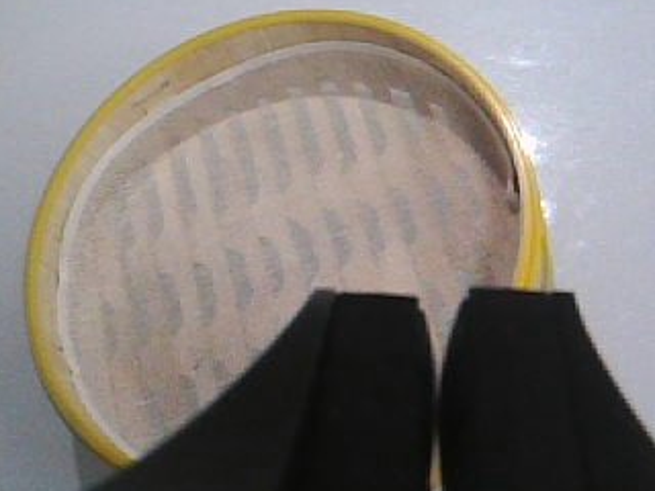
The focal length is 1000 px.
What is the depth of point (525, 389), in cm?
9.3
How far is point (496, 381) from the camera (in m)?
0.095
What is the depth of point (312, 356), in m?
0.097
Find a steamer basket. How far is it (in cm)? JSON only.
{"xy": [299, 152], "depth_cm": 48.7}
